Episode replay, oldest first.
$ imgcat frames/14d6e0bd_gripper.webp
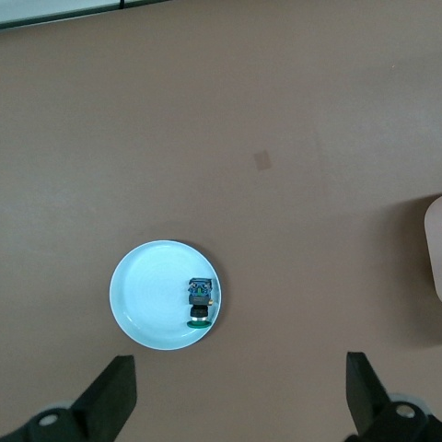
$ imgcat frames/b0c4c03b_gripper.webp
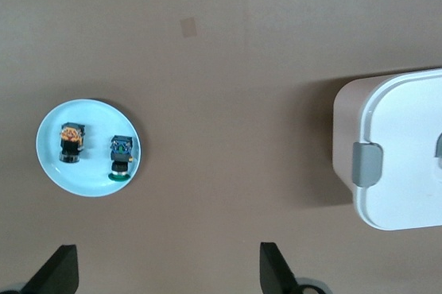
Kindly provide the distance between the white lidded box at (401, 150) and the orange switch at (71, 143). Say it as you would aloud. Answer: fifty-one centimetres
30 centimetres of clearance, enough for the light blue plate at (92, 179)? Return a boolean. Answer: true
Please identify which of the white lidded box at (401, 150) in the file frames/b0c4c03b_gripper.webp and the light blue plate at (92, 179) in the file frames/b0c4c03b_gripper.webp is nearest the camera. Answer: the white lidded box
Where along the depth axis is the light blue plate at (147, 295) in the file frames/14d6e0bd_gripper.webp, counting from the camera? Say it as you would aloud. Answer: sixty centimetres
